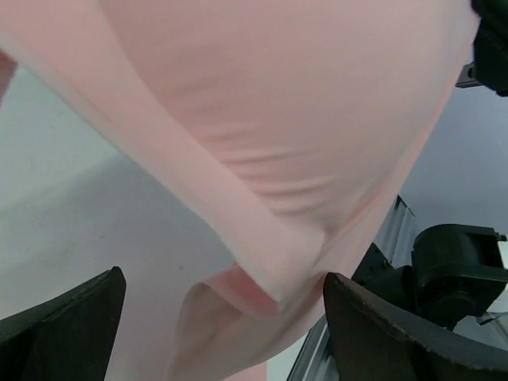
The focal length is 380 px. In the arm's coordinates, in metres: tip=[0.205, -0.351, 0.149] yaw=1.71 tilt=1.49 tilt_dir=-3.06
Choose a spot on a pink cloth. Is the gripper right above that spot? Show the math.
Pink cloth: at (279, 166)
Going straight down, the gripper lands at: (222, 278)
Offset right in the image ≈ -0.031 m, after correcting for the viewing angle (in raw pixels, the point is right of the landing spot)
Offset up in the image ≈ -0.007 m, after correcting for the viewing angle (in raw pixels, the point is above the landing spot)
Image right, in the arm's axes = (cos(yaw), sin(yaw)) = (cos(1.71), sin(1.71)) = (-0.139, 0.990)
Image up, in the arm's axes = (-sin(yaw), cos(yaw)) = (-0.990, -0.139)
Move = offset right × image right + offset up × image up = -0.031 × (-0.139, 0.990) + (-0.007) × (-0.990, -0.139) = (0.011, -0.030) m
Goal = tip + move = (0.205, -0.351) + (0.011, -0.030) = (0.216, -0.381) m
Distance to move = √(0.011² + (-0.030)²) = 0.032 m
Lined up (within 0.02 m)? 0.032 ≥ 0.02, so no
